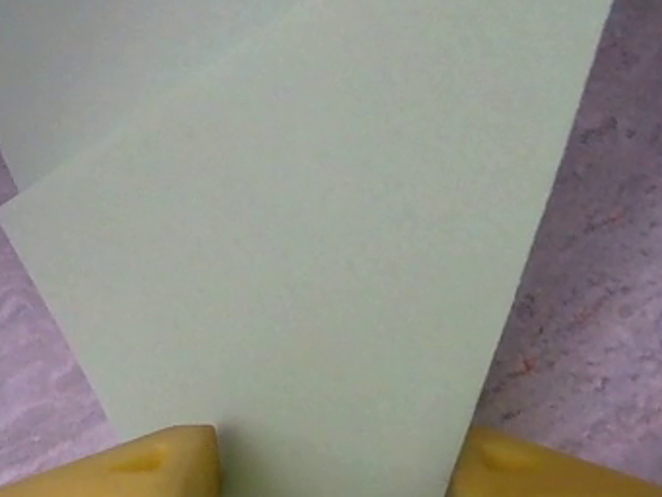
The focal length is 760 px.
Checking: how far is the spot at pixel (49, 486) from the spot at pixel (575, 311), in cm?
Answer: 7.1 cm
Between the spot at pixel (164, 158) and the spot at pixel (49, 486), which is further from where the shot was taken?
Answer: The spot at pixel (164, 158)
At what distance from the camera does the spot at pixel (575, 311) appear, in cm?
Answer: 10.7 cm
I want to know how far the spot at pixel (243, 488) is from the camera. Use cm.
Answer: 10.1 cm
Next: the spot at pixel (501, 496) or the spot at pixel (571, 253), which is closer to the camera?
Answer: The spot at pixel (501, 496)
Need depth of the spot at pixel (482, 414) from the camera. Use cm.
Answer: 11.0 cm
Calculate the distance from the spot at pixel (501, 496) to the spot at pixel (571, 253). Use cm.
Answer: 4.4 cm
